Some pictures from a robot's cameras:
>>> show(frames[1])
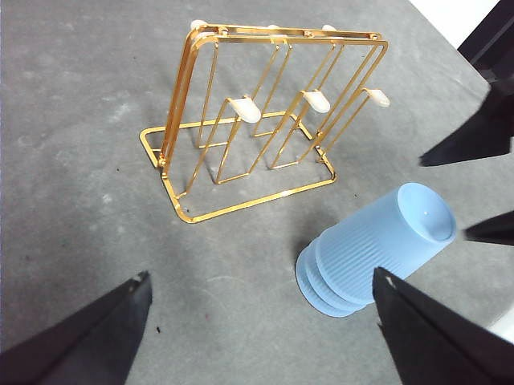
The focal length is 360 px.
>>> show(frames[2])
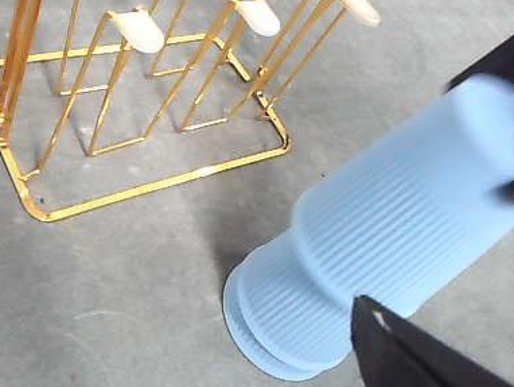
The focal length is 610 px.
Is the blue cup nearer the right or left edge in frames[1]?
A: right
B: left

A

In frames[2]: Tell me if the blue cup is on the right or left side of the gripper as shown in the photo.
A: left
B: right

B

